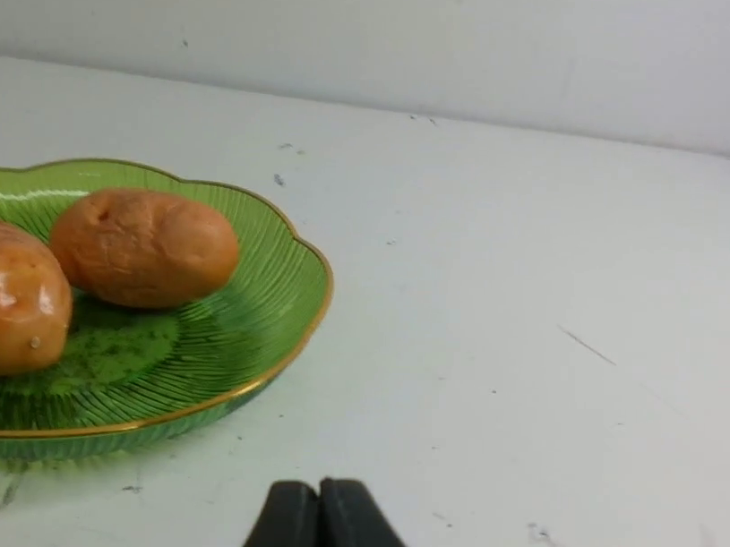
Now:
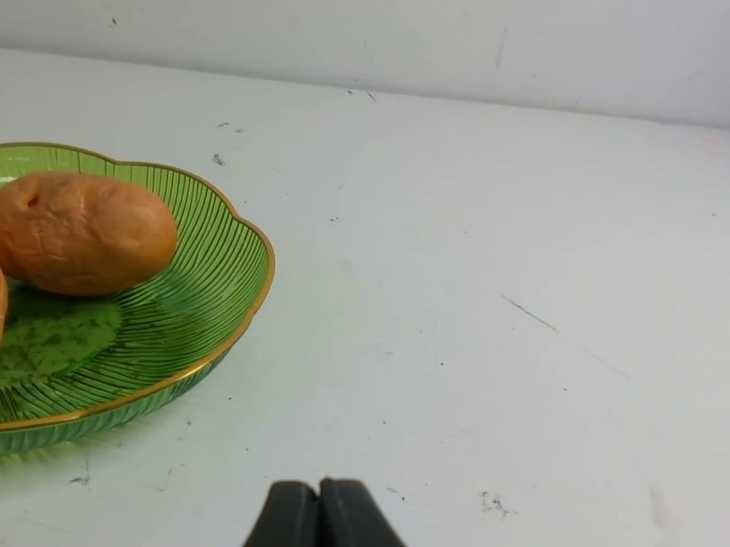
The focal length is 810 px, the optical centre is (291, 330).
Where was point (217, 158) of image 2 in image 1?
[277, 179]
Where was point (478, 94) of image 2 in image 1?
[543, 123]
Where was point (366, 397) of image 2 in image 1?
[418, 422]
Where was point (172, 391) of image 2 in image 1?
[227, 406]
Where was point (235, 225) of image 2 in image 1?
[295, 245]
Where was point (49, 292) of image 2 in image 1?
[111, 303]
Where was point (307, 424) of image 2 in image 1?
[358, 447]
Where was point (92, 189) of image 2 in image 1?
[161, 206]
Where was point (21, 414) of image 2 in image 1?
[79, 421]
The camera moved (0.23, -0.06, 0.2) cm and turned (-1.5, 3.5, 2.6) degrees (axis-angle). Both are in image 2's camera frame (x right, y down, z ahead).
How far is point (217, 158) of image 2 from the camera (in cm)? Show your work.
Same point in image 1: (277, 179)
Lens distortion: small
Without the rotation = (277, 179) rotated by (1.5, -3.5, -2.6) degrees = (220, 158)
Parallax in x = 220 - 217 = 3 px, too small to triangulate
Depth ≈ 59.0 cm
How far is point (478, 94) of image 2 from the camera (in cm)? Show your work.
Same point in image 1: (543, 123)
Lens distortion: small
Without the rotation = (543, 123) rotated by (1.5, -3.5, -2.6) degrees = (481, 94)
Parallax in x = 481 - 478 = 3 px, too small to triangulate
Depth ≈ 76.6 cm
